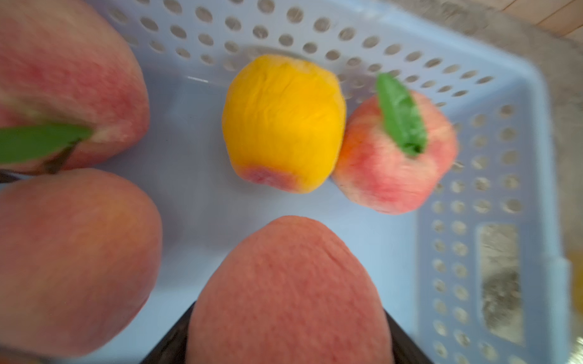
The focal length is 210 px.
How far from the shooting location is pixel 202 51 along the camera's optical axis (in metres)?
0.130

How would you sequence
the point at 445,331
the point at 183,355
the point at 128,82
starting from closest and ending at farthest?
1. the point at 183,355
2. the point at 128,82
3. the point at 445,331

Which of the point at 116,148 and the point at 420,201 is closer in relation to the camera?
the point at 116,148

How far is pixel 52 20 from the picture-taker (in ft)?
0.241

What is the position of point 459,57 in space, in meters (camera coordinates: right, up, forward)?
(0.097, 0.067, 0.128)

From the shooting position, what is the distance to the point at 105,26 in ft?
0.297

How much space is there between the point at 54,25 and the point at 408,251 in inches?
9.80

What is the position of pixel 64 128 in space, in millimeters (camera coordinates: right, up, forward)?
(-89, 20, 79)

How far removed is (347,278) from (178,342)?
58 mm

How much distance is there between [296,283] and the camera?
0.207ft

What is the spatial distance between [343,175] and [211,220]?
0.093 metres

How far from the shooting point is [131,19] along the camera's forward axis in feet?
0.360

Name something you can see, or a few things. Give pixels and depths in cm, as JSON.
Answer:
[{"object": "pink peach", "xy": [287, 294], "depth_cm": 6.1}, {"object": "leaf", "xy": [400, 114], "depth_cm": 11.7}]

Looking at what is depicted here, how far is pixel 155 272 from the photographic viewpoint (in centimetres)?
9.8

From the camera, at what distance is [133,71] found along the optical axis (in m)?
0.098

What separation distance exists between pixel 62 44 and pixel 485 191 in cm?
23.8

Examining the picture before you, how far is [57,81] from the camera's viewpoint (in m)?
0.073
